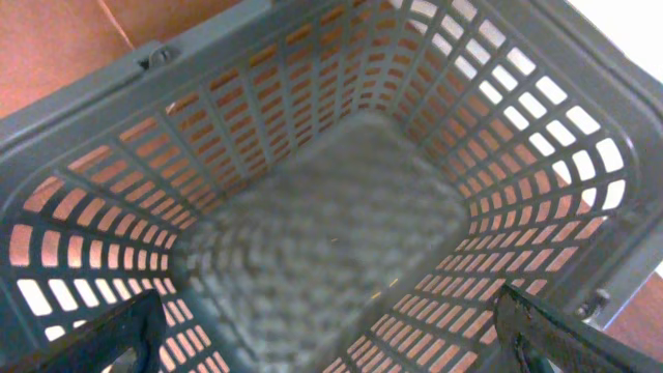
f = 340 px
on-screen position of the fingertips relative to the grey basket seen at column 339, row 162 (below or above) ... below
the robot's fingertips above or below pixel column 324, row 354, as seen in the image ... above
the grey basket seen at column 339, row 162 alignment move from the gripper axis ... right: 0.9 cm and down: 10.3 cm
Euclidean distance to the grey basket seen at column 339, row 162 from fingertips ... 38.1 cm
